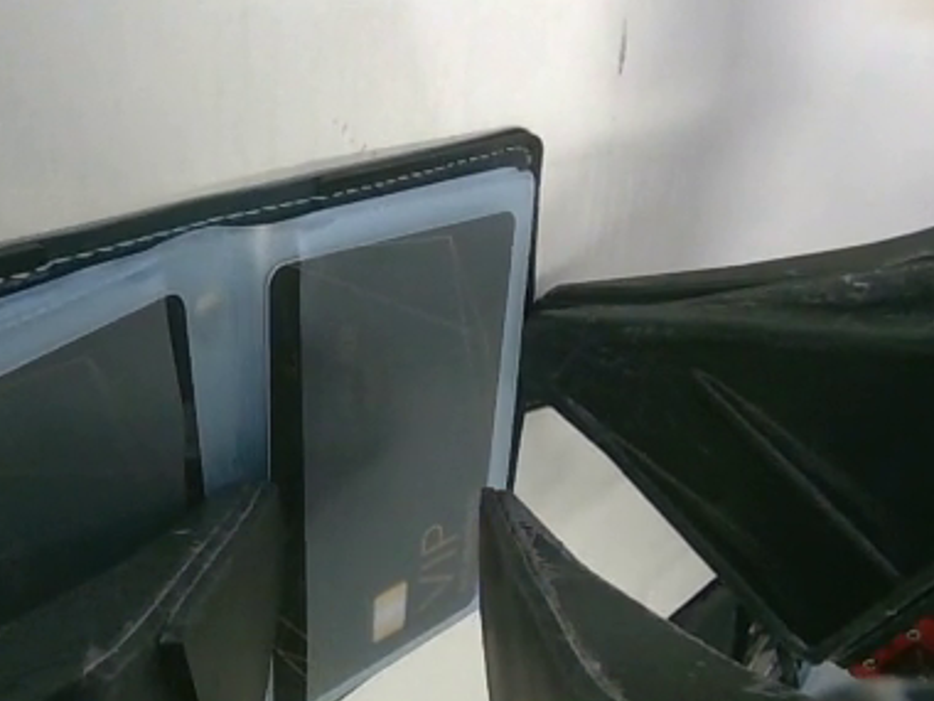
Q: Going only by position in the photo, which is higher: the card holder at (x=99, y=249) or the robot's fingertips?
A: the card holder at (x=99, y=249)
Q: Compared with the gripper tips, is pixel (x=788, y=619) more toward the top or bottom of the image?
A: bottom
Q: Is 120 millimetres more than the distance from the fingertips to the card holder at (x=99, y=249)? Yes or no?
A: yes
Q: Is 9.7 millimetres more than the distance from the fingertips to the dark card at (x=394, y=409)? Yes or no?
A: no
